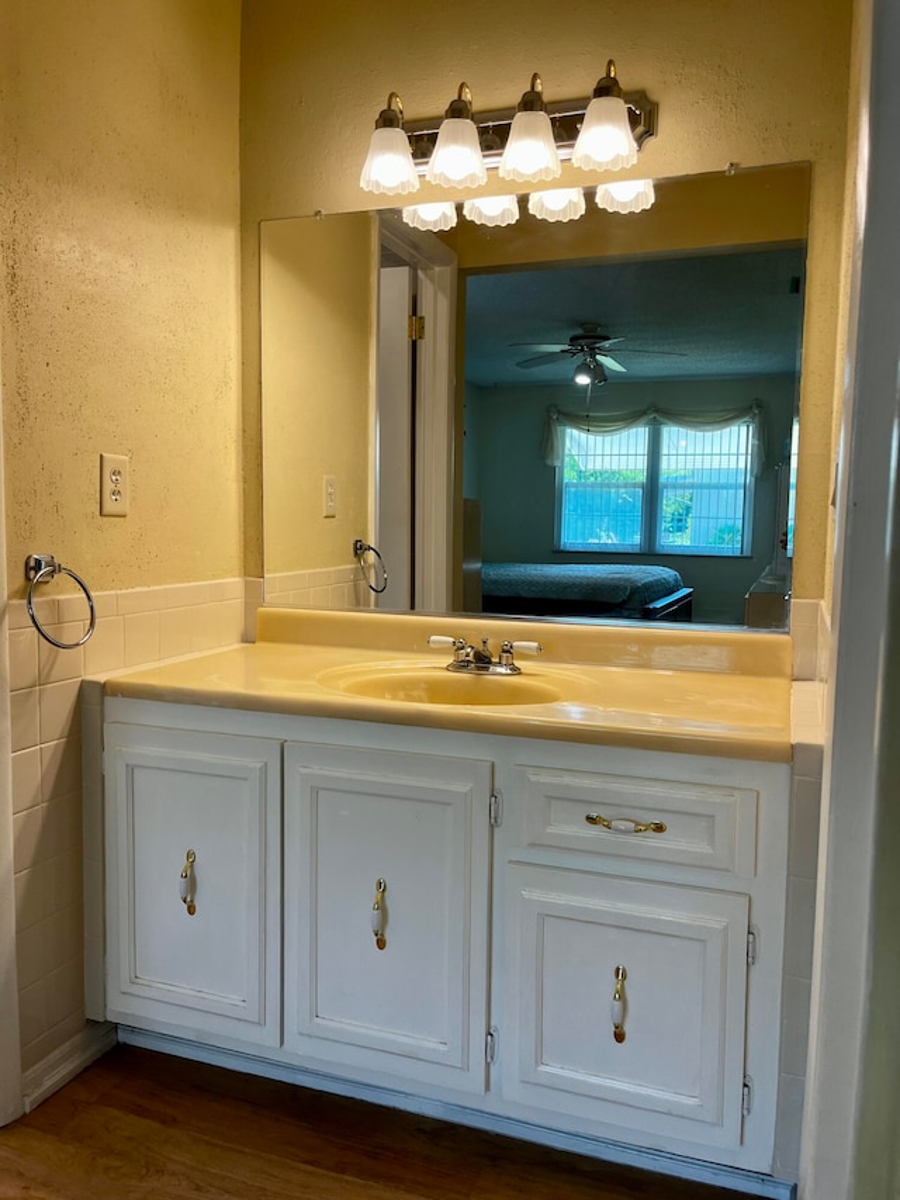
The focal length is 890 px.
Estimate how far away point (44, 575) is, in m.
1.583
